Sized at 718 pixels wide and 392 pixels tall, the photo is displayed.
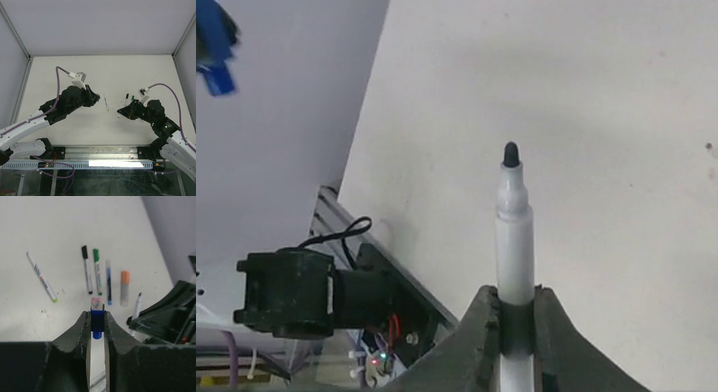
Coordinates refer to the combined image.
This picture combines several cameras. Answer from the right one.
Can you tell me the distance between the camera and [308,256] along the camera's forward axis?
51.8cm

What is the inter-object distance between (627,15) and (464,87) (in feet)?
0.673

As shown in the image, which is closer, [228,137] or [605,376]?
[605,376]

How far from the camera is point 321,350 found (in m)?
0.772

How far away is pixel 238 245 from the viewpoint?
0.819 metres

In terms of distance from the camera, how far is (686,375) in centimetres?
27.6

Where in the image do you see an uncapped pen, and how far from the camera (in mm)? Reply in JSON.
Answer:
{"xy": [514, 225], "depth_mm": 118}

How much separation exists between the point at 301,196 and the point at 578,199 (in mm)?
569

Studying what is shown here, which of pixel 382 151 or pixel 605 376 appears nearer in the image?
pixel 605 376

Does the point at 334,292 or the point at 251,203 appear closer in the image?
the point at 334,292

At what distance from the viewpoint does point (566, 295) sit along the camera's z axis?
367 mm

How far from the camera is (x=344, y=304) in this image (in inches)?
21.21

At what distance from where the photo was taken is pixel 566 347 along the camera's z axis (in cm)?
9.3

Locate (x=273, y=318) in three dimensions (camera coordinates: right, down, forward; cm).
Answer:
(-16.3, 11.1, 48.9)

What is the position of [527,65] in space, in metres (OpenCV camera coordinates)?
(0.060, -0.111, 0.453)

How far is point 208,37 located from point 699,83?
0.255m

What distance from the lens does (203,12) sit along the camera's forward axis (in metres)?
0.179

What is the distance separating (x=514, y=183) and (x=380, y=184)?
1.830ft
